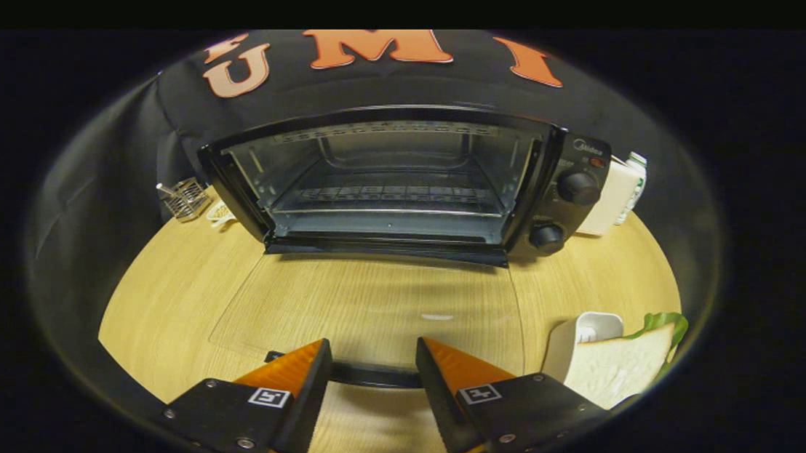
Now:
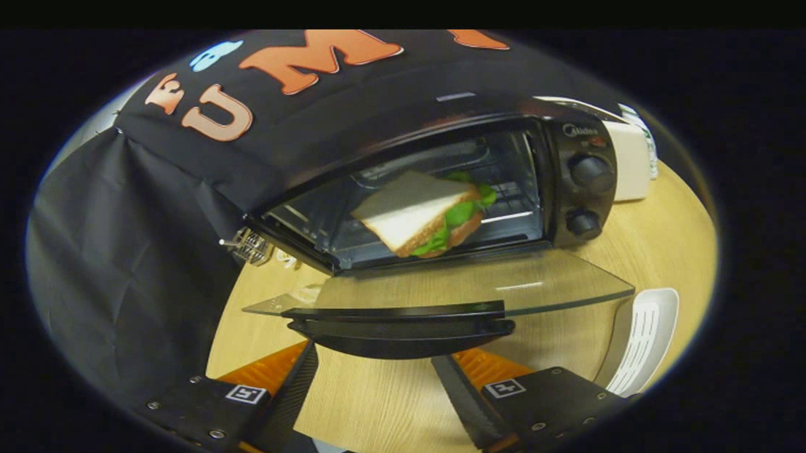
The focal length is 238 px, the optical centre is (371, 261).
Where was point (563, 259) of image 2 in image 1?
[510, 272]
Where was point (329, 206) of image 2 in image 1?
[290, 167]
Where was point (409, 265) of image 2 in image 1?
[352, 245]
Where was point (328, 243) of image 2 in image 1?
[271, 203]
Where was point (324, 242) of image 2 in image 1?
[268, 200]
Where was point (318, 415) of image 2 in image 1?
hidden
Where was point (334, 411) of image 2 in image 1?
hidden
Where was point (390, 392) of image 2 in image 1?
hidden
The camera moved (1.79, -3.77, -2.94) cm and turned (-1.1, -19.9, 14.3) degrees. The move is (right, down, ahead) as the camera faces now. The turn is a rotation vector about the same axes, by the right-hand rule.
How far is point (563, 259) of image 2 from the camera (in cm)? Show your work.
In image 1: (510, 272)
Lens distortion: too large to triangulate
Estimated depth ≈ 20.7 cm
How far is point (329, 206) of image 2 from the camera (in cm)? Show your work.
In image 1: (290, 167)
Lens distortion: too large to triangulate
Estimated depth ≈ 33.8 cm
